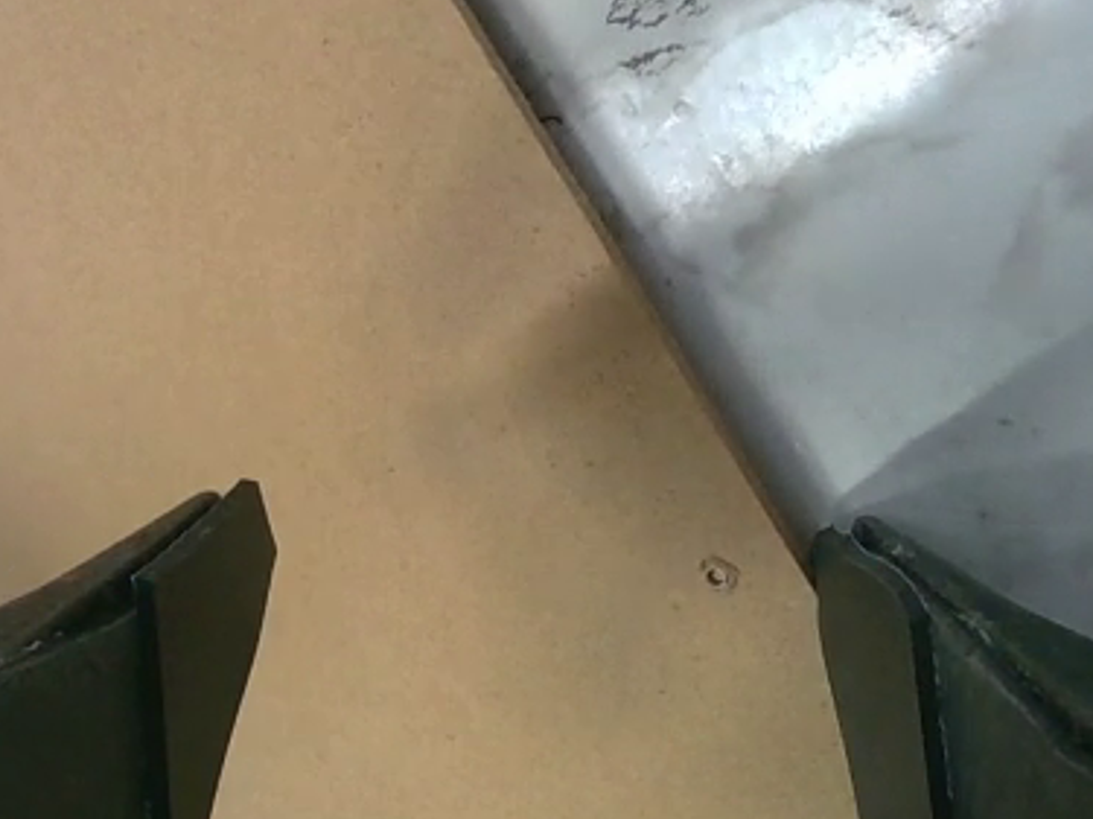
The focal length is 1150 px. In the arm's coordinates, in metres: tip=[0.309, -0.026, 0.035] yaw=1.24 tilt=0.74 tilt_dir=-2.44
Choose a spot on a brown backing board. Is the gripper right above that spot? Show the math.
Brown backing board: at (91, 164)
Going straight down, the gripper lands at: (631, 472)
Offset right in the picture ≈ -0.115 m
Offset up in the picture ≈ 0.027 m
Picture right, in the arm's axes = (cos(yaw), sin(yaw)) = (cos(1.24), sin(1.24)) = (0.325, 0.946)
Picture up, in the arm's axes = (-sin(yaw), cos(yaw)) = (-0.946, 0.325)
Move = offset right × picture right + offset up × picture up = -0.115 × (0.325, 0.946) + 0.027 × (-0.946, 0.325) = (-0.063, -0.100) m
Target = tip + move = (0.309, -0.026) + (-0.063, -0.100) = (0.246, -0.126) m
Distance to move = √((-0.063)² + (-0.100)²) = 0.118 m
Lined up (within 0.02 m)? 0.118 ≥ 0.02, so no
